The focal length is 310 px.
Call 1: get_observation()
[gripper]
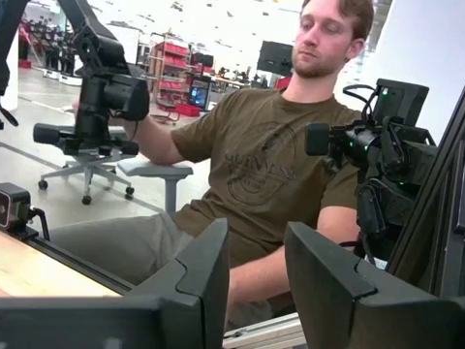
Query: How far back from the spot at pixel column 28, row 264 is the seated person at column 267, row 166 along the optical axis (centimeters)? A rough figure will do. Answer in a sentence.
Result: The depth gap between the spot at pixel column 28, row 264 and the farther seated person at column 267, row 166 is 27cm.
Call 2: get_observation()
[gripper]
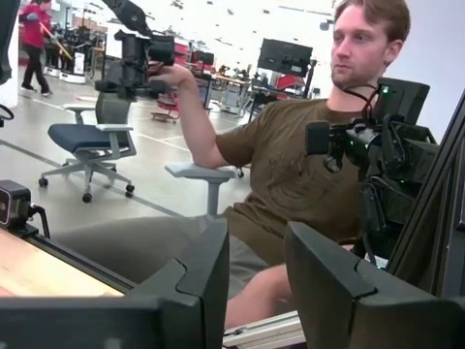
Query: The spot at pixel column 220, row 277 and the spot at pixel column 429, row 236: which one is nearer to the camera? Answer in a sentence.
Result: Looking at the spot at pixel column 220, row 277 and the spot at pixel column 429, row 236, what sits nearer the lens is the spot at pixel column 220, row 277.
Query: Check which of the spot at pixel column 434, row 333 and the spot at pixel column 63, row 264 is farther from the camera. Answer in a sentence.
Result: Measured from the camera, the farther of the spot at pixel column 434, row 333 and the spot at pixel column 63, row 264 is the spot at pixel column 63, row 264.
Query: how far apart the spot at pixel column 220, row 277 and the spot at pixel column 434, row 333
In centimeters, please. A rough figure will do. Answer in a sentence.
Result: The spot at pixel column 434, row 333 lies at a distance from the spot at pixel column 220, row 277 of about 5cm.
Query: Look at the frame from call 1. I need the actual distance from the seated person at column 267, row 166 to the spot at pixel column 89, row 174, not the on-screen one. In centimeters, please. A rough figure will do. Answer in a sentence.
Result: The spot at pixel column 89, row 174 lies at a distance from the seated person at column 267, row 166 of about 220cm.
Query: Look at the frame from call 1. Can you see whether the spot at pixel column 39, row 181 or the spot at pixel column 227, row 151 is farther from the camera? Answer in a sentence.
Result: Checking the spot at pixel column 39, row 181 against the spot at pixel column 227, row 151, the farther from the camera turns out to be the spot at pixel column 39, row 181.
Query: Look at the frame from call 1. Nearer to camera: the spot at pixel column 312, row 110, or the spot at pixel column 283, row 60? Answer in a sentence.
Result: Comparing the spot at pixel column 312, row 110 and the spot at pixel column 283, row 60, the smaller distance from the camera belongs to the spot at pixel column 312, row 110.
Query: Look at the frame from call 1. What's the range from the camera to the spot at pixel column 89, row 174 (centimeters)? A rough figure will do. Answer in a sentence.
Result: The spot at pixel column 89, row 174 appears at a camera distance of 247cm.
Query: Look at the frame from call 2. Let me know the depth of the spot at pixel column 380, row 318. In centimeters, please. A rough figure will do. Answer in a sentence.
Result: From where the picture was taken, the spot at pixel column 380, row 318 is about 5cm away.
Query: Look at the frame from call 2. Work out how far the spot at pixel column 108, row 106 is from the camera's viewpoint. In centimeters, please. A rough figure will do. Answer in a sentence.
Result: The range from the camera to the spot at pixel column 108, row 106 is 239cm.
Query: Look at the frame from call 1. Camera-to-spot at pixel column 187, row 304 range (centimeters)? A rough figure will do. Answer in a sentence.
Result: Looking through the camera, the spot at pixel column 187, row 304 is about 6cm away.
